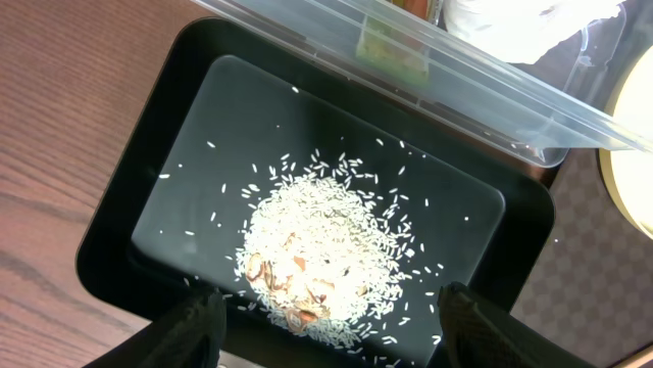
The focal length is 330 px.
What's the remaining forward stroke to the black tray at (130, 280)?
0.104 m

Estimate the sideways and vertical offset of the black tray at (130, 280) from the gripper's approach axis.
0.137 m left, then 0.088 m down

